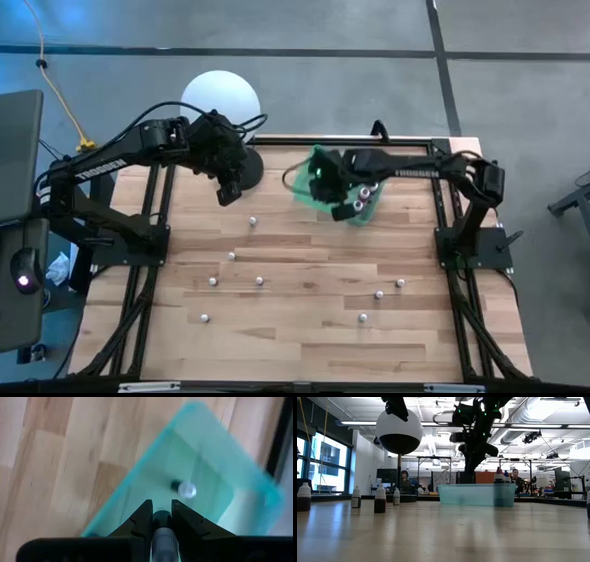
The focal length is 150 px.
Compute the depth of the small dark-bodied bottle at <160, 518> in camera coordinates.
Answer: ~9.3 centimeters
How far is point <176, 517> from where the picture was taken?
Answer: ~8.8 centimeters
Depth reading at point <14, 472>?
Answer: ~16.7 centimeters
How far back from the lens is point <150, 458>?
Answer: ~20.7 centimeters
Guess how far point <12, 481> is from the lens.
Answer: ~16.7 centimeters
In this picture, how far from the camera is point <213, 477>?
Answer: ~23.9 centimeters
